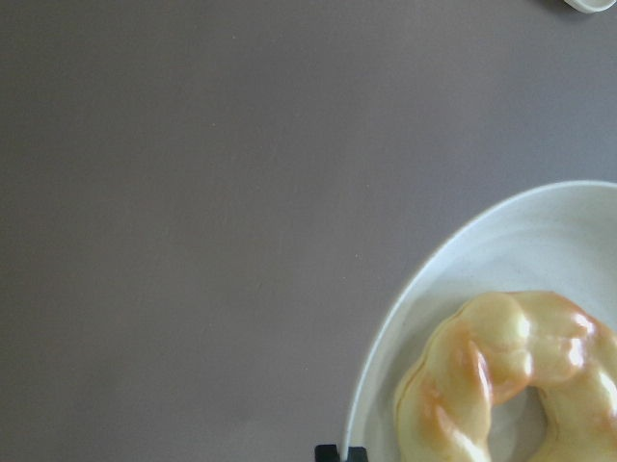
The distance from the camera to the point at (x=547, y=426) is 0.176 m.
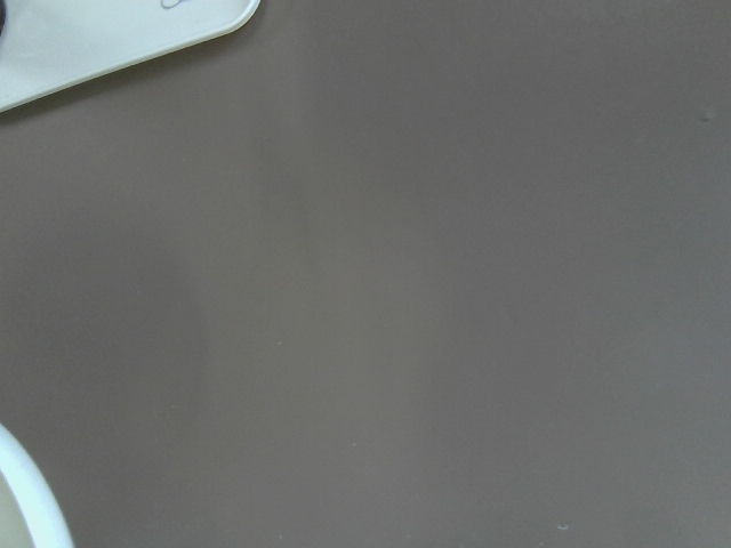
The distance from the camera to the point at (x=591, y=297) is 0.306 m.
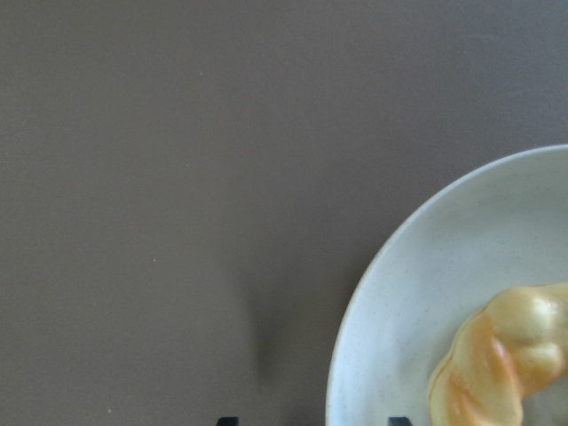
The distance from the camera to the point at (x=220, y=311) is 0.179 m.
